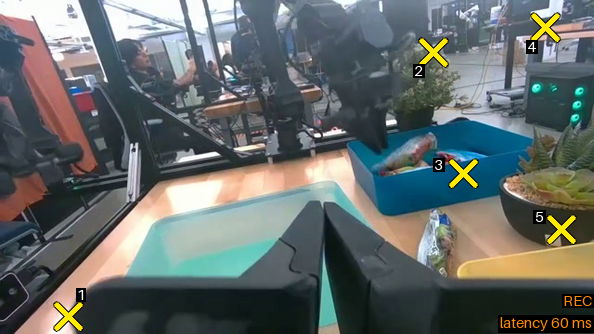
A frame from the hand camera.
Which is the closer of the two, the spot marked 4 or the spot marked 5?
Closer: the spot marked 5
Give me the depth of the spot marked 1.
The depth is 0.354 meters.
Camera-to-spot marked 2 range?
It's about 0.631 meters away.
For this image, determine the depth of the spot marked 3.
Somewhere near 0.429 meters.
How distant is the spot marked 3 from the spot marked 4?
The distance is about 3.768 meters.
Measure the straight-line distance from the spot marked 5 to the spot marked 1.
Somewhere around 0.562 meters.
